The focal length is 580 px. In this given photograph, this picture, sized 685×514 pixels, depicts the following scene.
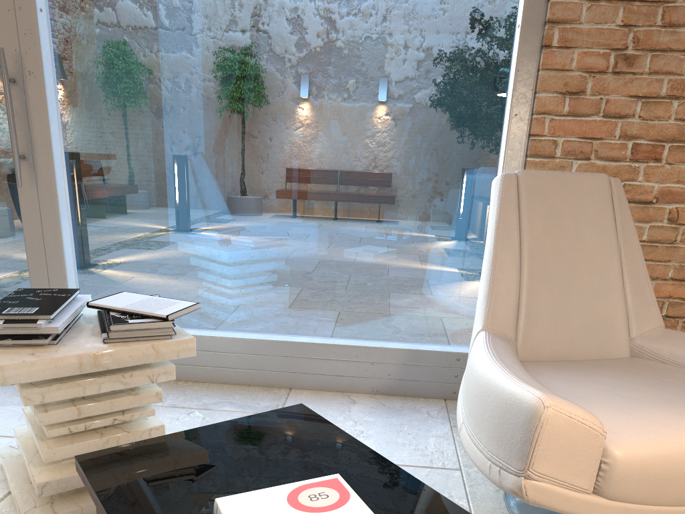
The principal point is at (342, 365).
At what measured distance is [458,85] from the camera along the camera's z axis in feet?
7.39

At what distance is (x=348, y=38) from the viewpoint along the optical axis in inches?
87.7

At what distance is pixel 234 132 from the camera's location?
2372 millimetres

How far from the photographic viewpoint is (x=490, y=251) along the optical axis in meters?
1.89

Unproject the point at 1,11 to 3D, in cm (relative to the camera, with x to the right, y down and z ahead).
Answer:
(-130, -135, 223)

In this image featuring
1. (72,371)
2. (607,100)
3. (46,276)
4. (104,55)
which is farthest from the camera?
(46,276)

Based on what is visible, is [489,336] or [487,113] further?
[487,113]

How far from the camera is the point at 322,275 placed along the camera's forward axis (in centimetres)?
254

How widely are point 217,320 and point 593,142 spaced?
5.57ft

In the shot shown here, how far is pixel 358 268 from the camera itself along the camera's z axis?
2515 mm

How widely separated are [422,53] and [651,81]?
839mm

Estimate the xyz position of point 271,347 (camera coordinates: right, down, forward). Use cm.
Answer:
(-32, -8, 260)

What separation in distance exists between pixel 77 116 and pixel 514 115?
1750 mm

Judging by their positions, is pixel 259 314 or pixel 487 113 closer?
pixel 487 113

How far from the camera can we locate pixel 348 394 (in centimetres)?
262

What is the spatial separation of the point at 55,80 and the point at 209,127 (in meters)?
0.65

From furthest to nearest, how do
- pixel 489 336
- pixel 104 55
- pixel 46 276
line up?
pixel 46 276, pixel 104 55, pixel 489 336

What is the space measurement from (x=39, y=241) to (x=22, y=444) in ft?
3.70

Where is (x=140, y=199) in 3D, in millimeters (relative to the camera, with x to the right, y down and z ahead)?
(-861, -708, 2489)

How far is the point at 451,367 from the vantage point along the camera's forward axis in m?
2.56

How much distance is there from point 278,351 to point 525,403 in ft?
4.92

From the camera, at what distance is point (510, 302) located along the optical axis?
6.13 ft
